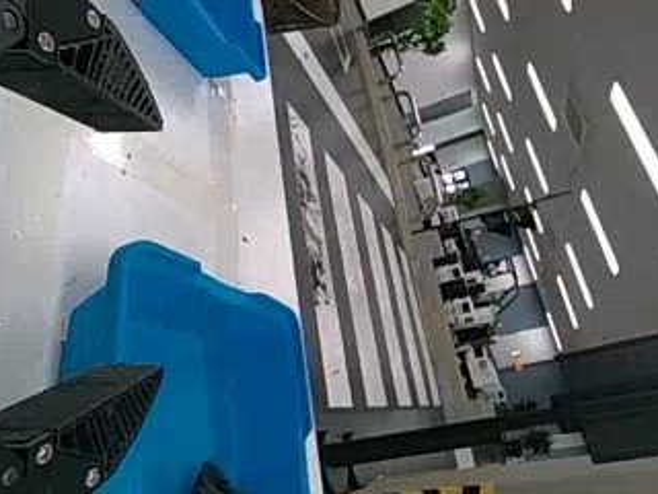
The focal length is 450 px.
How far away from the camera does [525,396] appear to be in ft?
27.65

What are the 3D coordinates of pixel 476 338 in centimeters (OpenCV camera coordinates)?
(270.9, 169.2, 828.9)

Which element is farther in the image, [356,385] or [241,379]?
[356,385]

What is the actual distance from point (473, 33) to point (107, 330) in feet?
25.75

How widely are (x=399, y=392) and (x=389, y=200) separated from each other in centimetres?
329.3

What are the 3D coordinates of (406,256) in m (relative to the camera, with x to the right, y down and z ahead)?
(1.176, 0.142, 6.882)

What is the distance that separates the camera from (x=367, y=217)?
496.0 cm

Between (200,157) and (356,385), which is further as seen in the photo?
(356,385)

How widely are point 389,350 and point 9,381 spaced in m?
4.16

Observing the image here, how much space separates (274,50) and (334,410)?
2703mm

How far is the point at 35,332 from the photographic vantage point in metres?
0.27

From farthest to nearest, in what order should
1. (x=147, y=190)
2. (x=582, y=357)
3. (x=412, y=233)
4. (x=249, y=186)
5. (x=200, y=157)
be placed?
(x=412, y=233) > (x=582, y=357) > (x=249, y=186) > (x=200, y=157) > (x=147, y=190)

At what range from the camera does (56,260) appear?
0.30 meters

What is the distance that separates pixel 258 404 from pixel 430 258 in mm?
7166

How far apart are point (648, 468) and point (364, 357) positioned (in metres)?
1.92

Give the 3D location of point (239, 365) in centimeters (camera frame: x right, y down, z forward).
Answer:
(-8.8, 11.6, 43.7)

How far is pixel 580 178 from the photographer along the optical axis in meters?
5.76

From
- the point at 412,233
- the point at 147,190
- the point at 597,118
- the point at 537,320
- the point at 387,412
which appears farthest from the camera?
the point at 537,320

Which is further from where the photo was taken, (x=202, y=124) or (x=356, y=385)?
(x=356, y=385)

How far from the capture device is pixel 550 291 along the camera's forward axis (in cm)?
759.5

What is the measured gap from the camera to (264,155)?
0.70 m

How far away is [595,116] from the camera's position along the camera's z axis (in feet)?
15.81

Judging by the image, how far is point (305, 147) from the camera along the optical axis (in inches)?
138.45
